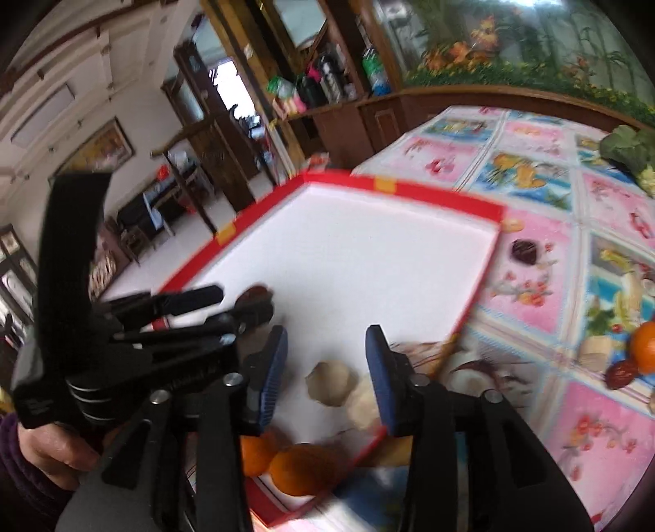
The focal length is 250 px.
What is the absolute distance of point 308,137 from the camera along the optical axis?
1.914m

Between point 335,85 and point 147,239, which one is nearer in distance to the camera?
point 335,85

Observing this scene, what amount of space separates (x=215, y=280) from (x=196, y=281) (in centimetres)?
3.2

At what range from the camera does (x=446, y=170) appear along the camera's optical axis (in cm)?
28.1

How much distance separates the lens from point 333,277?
203 mm

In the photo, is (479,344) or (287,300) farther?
(287,300)

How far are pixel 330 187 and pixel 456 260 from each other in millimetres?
189

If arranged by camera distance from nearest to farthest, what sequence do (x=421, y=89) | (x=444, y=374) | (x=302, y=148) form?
(x=444, y=374) < (x=421, y=89) < (x=302, y=148)

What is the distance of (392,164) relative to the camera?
324 mm

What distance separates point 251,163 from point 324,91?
224.0 cm

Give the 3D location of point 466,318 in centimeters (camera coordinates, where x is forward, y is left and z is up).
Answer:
(14.3, -9.2, -3.2)

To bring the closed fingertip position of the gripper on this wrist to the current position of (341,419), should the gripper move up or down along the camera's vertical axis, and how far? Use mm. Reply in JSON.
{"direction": "down", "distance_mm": 48}

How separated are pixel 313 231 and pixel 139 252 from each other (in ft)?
13.135

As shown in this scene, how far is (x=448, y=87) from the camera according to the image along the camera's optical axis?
0.874 meters

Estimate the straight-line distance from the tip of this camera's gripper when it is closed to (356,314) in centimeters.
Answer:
4.8

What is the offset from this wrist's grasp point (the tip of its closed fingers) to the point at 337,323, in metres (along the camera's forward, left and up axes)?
(0.042, -0.008, 0.000)

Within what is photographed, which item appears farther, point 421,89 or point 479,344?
point 421,89

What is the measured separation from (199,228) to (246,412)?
10.487 feet

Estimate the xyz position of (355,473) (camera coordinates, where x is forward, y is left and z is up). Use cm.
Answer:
(10.2, -1.6, -10.9)

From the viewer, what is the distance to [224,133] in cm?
292.3

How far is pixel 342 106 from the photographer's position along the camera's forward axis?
1229 mm

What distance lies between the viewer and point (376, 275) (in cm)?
19.0

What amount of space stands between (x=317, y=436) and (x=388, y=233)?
0.172 meters

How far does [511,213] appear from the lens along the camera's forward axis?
18.8 cm

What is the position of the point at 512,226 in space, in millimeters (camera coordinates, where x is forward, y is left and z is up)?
(178, -169, 39)

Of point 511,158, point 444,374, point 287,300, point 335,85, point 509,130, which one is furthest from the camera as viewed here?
point 335,85

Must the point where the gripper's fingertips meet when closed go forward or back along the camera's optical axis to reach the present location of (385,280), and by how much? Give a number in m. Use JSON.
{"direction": "forward", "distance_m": 0.055}
